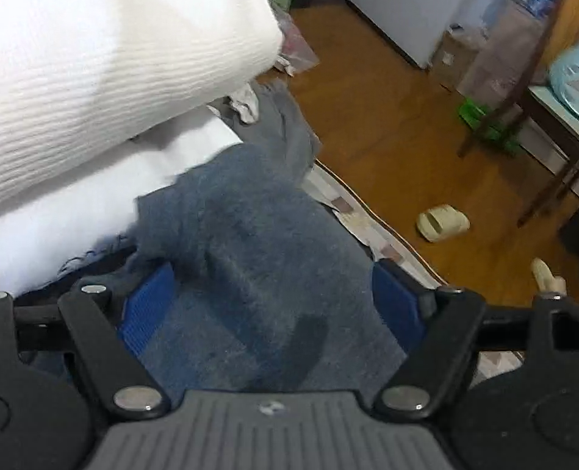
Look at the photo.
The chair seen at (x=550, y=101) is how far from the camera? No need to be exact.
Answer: 5 feet
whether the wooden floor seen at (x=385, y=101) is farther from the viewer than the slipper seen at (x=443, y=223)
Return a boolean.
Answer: True
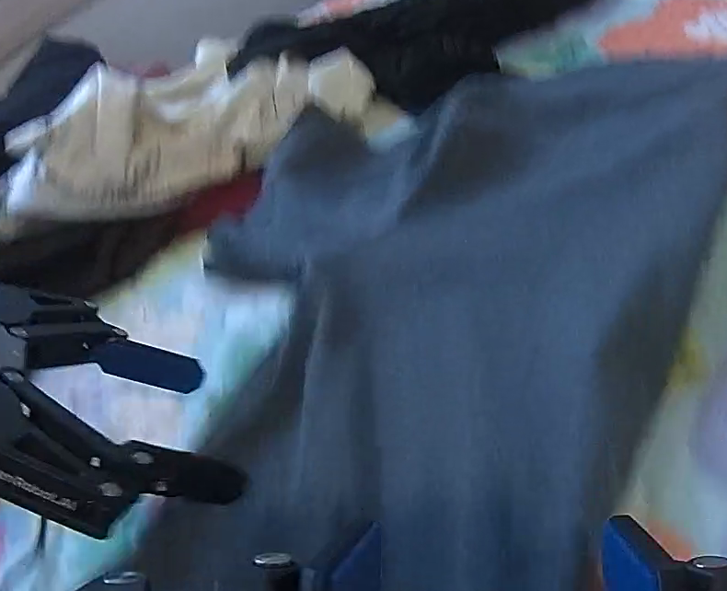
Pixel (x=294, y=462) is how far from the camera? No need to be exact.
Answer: 1 foot
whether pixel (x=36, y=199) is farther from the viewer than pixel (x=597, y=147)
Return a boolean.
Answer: True
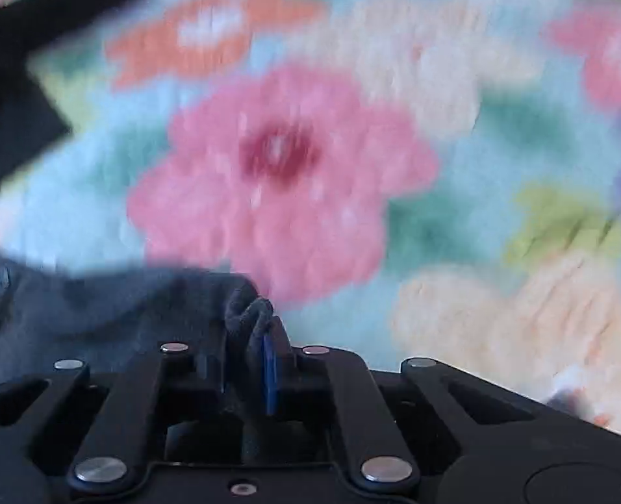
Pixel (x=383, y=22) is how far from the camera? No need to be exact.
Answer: 1 foot
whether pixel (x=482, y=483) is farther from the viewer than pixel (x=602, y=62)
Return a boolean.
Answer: False
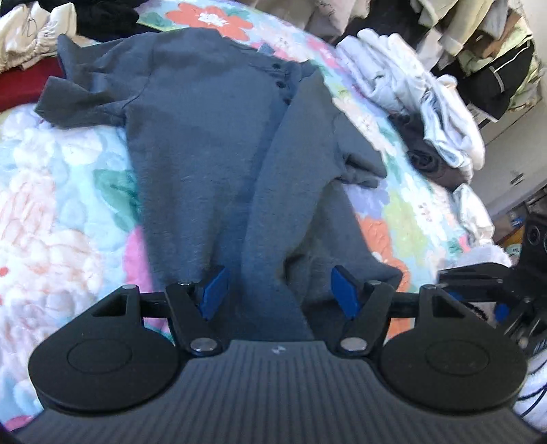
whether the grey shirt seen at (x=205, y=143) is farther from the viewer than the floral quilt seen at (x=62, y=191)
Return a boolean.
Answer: True
